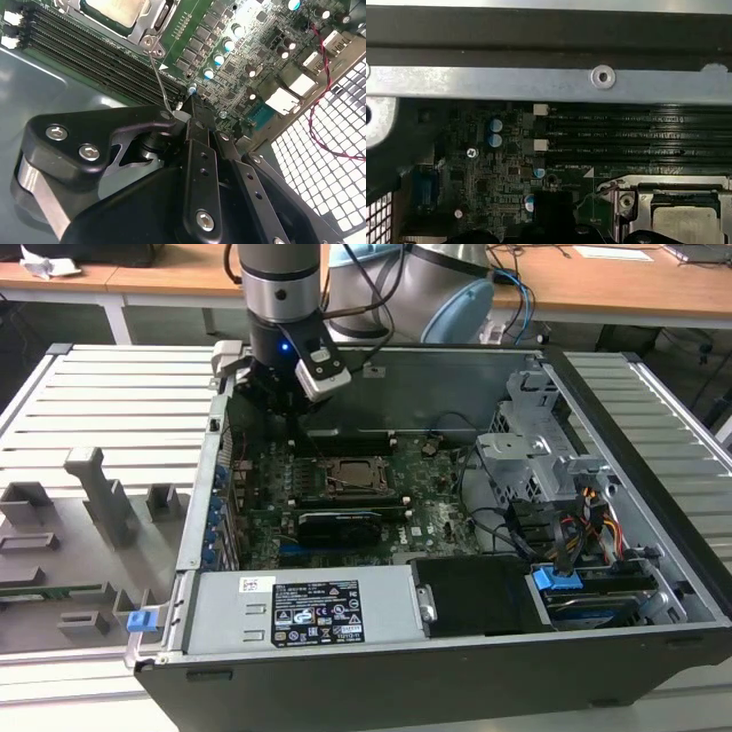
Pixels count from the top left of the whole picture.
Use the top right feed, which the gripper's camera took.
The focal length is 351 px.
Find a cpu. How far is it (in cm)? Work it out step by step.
Location: (687, 216)
Edge pixels: (655, 209), (722, 234)
Apparent size = √((722 - 655)² + (234 - 209)²) = 72 px
True size ≈ 4.3 cm
Depth = focal length · true size / apparent size = 351 · 4.3 / 72 = 21.0 cm
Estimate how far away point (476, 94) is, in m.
0.072
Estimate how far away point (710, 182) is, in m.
0.214
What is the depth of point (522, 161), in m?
0.216
